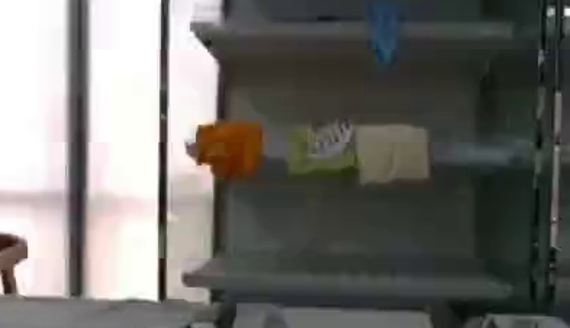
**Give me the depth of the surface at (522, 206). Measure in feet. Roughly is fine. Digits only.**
4

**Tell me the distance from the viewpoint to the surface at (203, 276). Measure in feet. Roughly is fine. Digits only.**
4

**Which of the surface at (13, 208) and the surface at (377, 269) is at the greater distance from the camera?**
surface at (13, 208)

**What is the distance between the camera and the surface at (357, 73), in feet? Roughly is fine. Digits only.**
6

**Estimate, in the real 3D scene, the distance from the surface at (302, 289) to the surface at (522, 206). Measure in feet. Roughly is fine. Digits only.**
2

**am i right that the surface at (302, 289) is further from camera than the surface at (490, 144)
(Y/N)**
N

